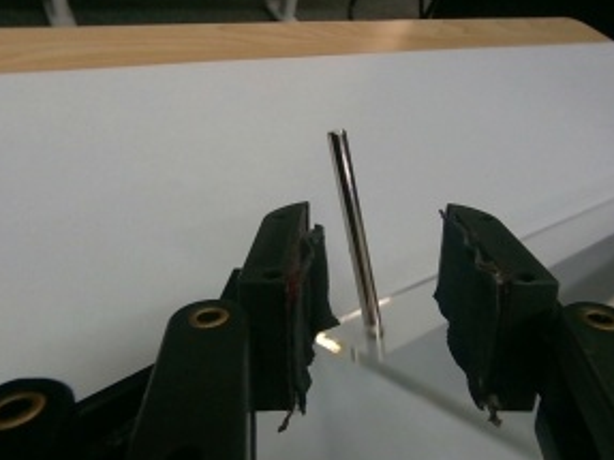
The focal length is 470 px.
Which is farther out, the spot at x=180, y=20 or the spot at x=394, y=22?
the spot at x=180, y=20
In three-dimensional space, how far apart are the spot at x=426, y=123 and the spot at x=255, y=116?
104 millimetres
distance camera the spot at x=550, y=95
341 millimetres
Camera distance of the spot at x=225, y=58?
318 millimetres
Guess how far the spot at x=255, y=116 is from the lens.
244 millimetres
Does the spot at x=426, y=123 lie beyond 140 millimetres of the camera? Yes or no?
yes
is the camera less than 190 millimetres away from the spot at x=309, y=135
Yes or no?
no
